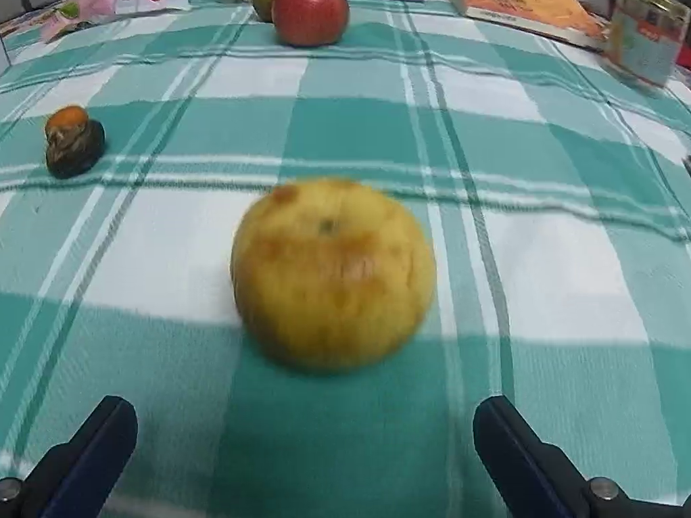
Input: If someone slid the yellow-green fruit located at (331, 266) over to the small orange located at (72, 114), would it travel up or down in the frame?
[1] up
[2] down
Output: 1
Input: quick depth q: does the small orange located at (72, 114) need to go farther from the cam or closer to the cam to get to the yellow-green fruit located at (331, 266)?
[1] closer
[2] farther
Output: 1
Input: To place the small orange located at (72, 114) at the orange book, which direction across the image would it travel, left or right?
[1] right
[2] left
Output: 1
Input: Where the yellow-green fruit located at (331, 266) is the reference, is the small orange located at (72, 114) right or left of it in the photo?
[1] right
[2] left
Output: 2
Input: Can you confirm whether the yellow-green fruit located at (331, 266) is narrower than 30mm?
[1] No
[2] Yes
Output: 1
